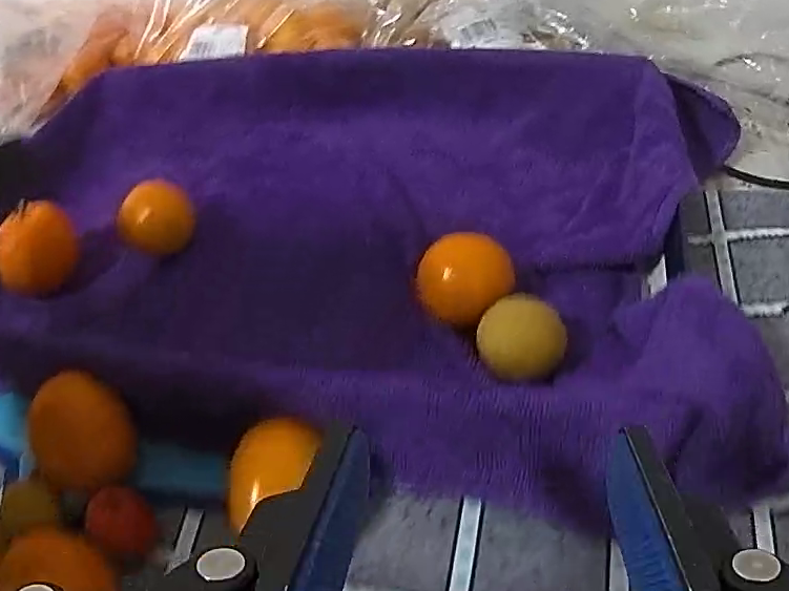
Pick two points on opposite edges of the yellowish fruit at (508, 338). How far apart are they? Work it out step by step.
True size ≈ 2.7 cm
Edge pixels: (476, 338), (566, 338)
Size in pixels = 566 - 476 = 90 px
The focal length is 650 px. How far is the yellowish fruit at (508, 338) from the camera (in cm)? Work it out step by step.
Depth = focal length · true size / size in pixels = 650 · 2.7 / 90 = 19.5 cm
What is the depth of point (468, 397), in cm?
16.3
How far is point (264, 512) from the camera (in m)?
0.086
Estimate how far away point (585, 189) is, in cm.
27.7
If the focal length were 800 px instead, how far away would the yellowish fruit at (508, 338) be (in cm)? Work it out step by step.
Depth = focal length · true size / size in pixels = 800 · 2.7 / 90 = 24.0 cm
